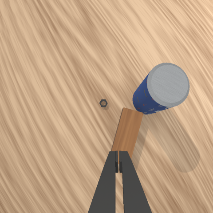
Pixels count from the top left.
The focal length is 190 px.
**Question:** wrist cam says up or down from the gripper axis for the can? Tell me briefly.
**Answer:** Up, in the camera frame.

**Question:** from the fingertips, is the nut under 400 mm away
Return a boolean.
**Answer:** True

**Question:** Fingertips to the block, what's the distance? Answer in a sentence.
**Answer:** It's 151 mm.

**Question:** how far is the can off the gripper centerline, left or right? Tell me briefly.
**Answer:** 49 mm to the right, roughly.

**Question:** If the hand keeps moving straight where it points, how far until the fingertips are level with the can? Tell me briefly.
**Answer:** 65 mm in the pointing direction.

